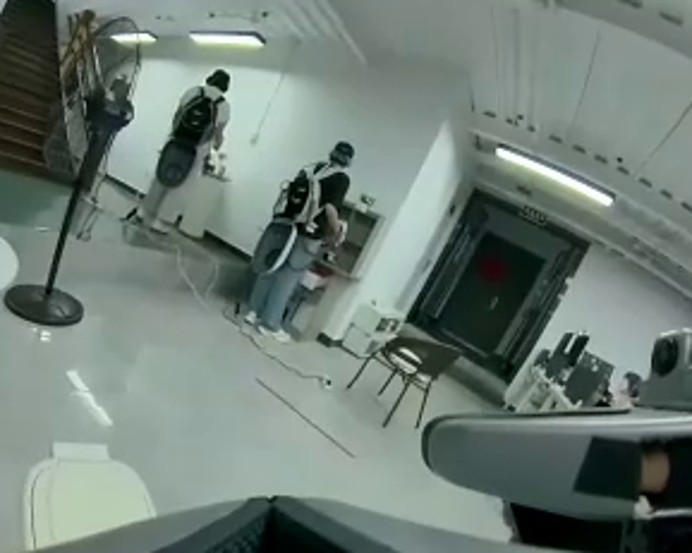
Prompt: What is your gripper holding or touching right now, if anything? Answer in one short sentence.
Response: Your gripper doesn't appear to be holding or touching anything.

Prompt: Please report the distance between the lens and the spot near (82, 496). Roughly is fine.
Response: I'd estimate 0.4 metres.

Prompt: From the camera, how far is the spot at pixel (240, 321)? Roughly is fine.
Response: Maybe 2.8 metres.

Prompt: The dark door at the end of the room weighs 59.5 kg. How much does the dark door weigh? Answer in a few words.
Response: 59.5 kg

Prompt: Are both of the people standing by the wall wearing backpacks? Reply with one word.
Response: Yes

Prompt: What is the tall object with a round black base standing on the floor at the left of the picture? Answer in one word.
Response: Fan

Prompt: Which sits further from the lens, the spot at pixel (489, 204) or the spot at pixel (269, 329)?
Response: The spot at pixel (489, 204) is deeper.

